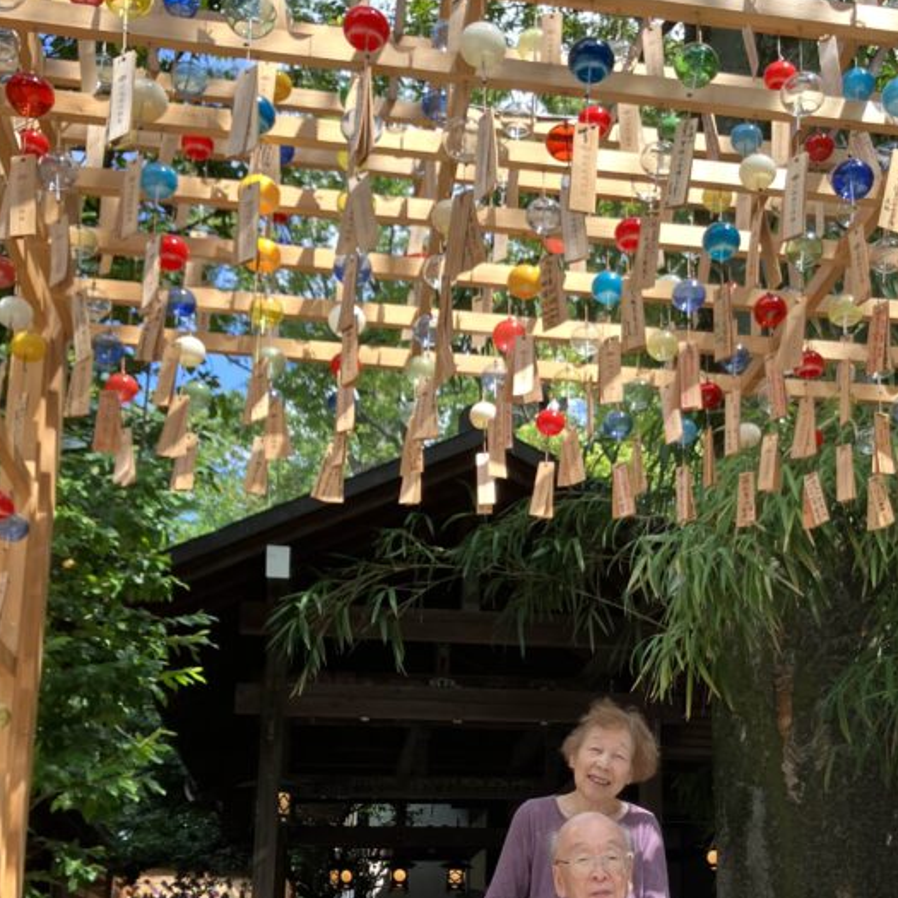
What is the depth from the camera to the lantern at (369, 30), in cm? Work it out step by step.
Opposite edges: (367, 3), (367, 57)
True size parallel to the image plane: about 8.2 cm
Size in pixels = 57 - 3 = 54 px
Focal length: about 1440 px
Depth = focal length * true size / size in pixels = 1440 * 8.2 / 54 = 218.7 cm
